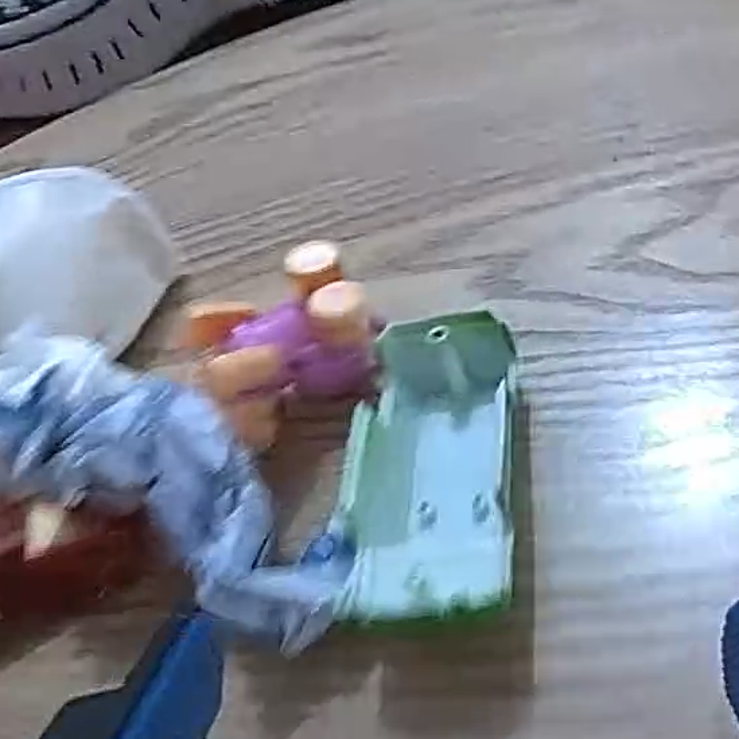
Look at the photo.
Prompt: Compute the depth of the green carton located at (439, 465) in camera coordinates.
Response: Roughly 185 mm

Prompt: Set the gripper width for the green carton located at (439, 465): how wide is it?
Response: Roughly 37 mm

